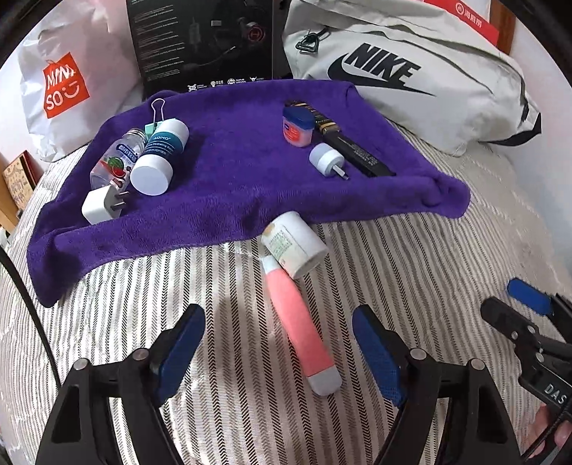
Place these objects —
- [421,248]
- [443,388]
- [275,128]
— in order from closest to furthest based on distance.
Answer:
[443,388], [421,248], [275,128]

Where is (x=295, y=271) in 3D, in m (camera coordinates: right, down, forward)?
(0.005, 0.021, 0.124)

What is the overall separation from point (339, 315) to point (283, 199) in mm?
77

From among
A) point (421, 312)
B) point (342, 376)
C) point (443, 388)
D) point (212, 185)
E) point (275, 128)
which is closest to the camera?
point (443, 388)

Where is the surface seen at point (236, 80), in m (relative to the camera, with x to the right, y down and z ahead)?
(-0.076, -0.243, 0.302)

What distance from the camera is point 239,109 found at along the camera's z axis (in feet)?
0.84

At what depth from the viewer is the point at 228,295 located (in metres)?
0.14

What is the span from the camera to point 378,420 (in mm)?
91

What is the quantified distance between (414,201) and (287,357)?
0.482 feet

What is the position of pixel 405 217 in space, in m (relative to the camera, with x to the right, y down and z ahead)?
(0.101, -0.014, 0.176)

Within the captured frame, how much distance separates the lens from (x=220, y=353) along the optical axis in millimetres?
114

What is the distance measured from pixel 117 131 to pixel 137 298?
0.764 feet

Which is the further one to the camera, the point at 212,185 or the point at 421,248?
the point at 212,185

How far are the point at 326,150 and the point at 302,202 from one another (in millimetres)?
65

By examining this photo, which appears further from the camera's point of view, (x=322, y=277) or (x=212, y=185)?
(x=212, y=185)

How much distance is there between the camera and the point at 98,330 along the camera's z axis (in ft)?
0.37

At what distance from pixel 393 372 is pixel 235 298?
10.0 cm

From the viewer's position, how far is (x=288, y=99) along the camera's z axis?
262 millimetres

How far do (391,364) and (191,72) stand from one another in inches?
15.86

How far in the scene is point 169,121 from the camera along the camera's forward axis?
0.608 feet

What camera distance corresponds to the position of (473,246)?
0.536 feet

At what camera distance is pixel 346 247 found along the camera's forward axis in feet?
0.52
